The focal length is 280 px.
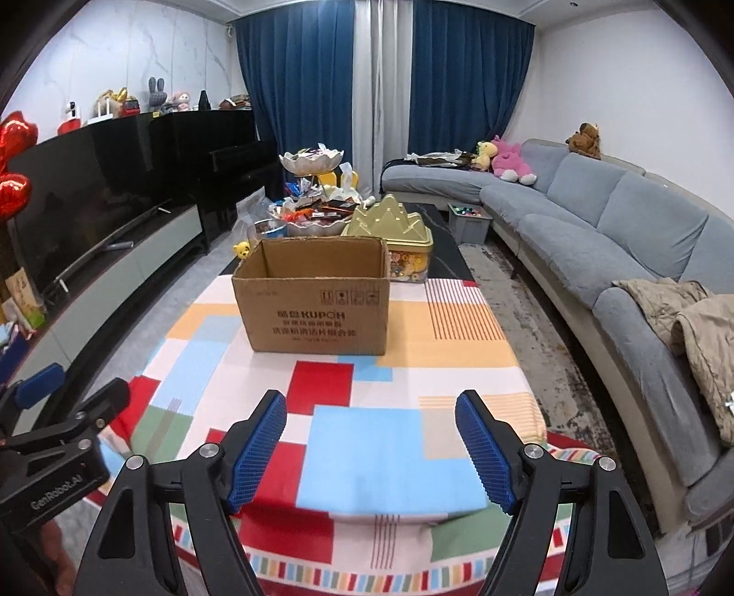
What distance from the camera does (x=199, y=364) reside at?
435mm

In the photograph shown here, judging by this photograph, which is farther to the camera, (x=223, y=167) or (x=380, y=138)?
(x=380, y=138)

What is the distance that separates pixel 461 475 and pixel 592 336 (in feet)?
2.70

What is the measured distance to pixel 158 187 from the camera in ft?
4.58

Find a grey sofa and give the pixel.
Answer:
(620, 220)

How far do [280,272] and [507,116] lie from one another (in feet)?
9.64

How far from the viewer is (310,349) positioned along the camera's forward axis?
1.493 ft

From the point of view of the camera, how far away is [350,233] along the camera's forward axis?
612 mm

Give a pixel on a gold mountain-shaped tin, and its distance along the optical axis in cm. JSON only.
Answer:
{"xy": [399, 234], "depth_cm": 59.2}

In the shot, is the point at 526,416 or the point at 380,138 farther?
the point at 380,138

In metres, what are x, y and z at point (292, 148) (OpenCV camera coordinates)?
(-0.775, -1.641, 2.348)

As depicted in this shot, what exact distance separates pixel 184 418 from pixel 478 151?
113.30 inches

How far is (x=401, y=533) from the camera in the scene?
10.23 inches

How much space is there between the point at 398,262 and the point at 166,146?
188.4cm

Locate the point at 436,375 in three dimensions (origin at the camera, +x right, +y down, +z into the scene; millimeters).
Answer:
(102, 95, 431)

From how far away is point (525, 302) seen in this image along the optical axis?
1278mm

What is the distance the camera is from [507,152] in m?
2.03

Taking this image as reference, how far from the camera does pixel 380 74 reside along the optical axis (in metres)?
1.93
